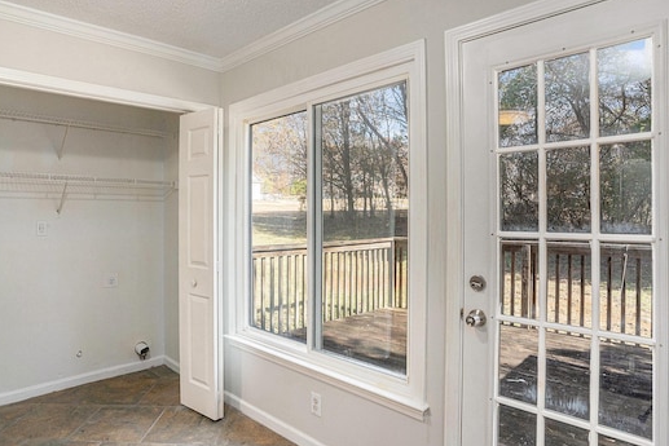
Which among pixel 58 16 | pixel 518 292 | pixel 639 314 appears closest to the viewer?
pixel 639 314

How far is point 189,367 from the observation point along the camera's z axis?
10.1 ft

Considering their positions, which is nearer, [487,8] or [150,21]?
[487,8]

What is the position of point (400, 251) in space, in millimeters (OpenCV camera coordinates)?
(346, 147, 2232)

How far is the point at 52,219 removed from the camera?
3287 millimetres

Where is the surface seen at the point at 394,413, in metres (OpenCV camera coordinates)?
(0.29, 0.94, 2.12)

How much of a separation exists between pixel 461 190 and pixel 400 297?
702 mm

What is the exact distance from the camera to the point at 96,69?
259 cm

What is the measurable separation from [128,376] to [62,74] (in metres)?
2.57

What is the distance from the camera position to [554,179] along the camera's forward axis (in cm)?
162

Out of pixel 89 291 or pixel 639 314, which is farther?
pixel 89 291

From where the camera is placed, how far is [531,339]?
1705 mm

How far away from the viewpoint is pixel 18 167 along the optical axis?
3.10 metres

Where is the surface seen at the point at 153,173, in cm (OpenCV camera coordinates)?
(-172, -47, 385)

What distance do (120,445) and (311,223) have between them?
71.5 inches

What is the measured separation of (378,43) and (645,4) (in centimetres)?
112

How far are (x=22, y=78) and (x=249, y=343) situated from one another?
85.7 inches

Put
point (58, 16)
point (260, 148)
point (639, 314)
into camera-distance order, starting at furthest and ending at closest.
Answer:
point (260, 148), point (58, 16), point (639, 314)

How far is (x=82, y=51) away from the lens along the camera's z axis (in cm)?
253

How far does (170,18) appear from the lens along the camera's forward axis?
2438 mm

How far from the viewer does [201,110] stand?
305cm

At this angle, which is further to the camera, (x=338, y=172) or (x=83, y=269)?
(x=83, y=269)

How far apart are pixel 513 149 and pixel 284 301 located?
6.12 feet
